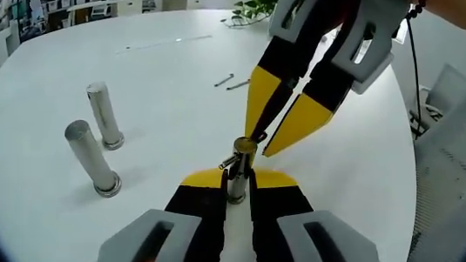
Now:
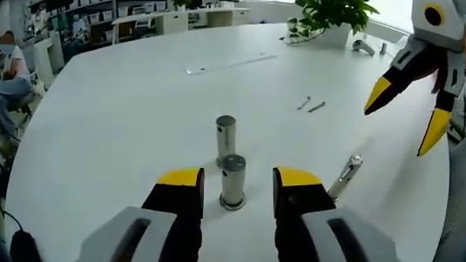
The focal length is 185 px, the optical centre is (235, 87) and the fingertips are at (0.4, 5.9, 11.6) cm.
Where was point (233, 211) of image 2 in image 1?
[106, 198]
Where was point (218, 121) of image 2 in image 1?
[87, 89]
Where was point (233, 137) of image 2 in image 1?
[104, 107]
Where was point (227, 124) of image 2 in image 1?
[94, 92]
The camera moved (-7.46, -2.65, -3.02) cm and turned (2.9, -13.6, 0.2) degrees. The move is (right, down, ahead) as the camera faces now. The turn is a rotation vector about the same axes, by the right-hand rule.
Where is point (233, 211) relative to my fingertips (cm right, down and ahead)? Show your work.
In image 1: (106, 198)
Lens distortion: too large to triangulate
Estimated depth ≈ 15.0 cm
Right of the camera ≈ -0.2 cm
Down from the camera ≈ 12.1 cm
From the fingertips = (right, down, depth) − fingertips = (-0.2, 12.1, 15.0) − (0.4, 5.9, 11.6) = (-0.6, 6.2, 3.4) cm
If I closed now, would that point be between the fingertips? no
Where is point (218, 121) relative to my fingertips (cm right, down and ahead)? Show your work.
In image 1: (87, 89)
Lens distortion: too large to triangulate
Estimated depth ≈ 18.0 cm
Right of the camera = (x − centre x) × depth ÷ focal length = (218 − 235) × 18.0 ÷ 185 = -1.7 cm
Down from the camera = (y − centre y) × depth ÷ focal length = (121 − 87) × 18.0 ÷ 185 = 3.3 cm
From the fingertips = (right, down, depth) − fingertips = (-1.7, 3.3, 18.0) − (0.4, 5.9, 11.6) = (-2.1, -2.6, 6.4) cm
If I closed now, would that point be between the fingertips? no
